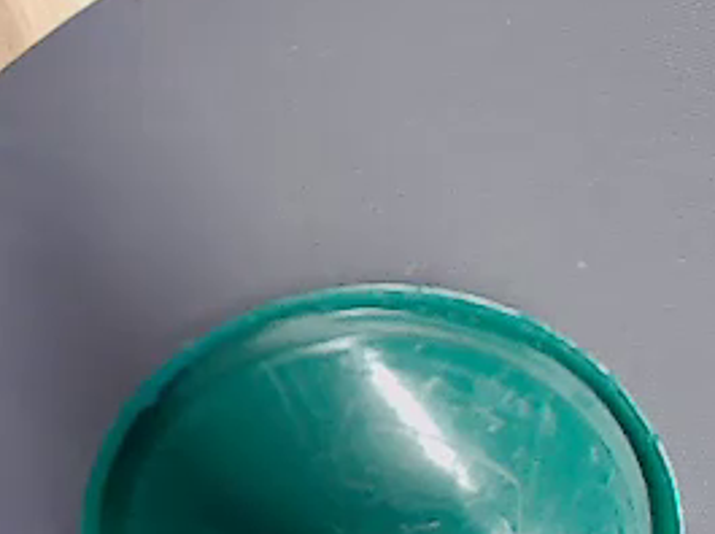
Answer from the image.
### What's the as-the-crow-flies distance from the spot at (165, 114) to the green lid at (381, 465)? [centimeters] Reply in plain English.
distance from the spot at (165, 114) to the green lid at (381, 465) is roughly 5.8 cm

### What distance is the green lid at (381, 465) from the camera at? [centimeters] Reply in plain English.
Measured from the camera, the green lid at (381, 465) is 10.0 cm away.

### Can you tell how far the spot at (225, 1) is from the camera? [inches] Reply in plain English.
The spot at (225, 1) appears at a camera distance of 4.3 in.

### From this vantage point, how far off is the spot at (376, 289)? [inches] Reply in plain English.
Relative to the camera, the spot at (376, 289) sits at a depth of 3.9 in.

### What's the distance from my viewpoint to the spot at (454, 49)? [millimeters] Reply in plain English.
In camera coordinates, the spot at (454, 49) has a depth of 109 mm.

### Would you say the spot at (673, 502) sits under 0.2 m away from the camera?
Yes.

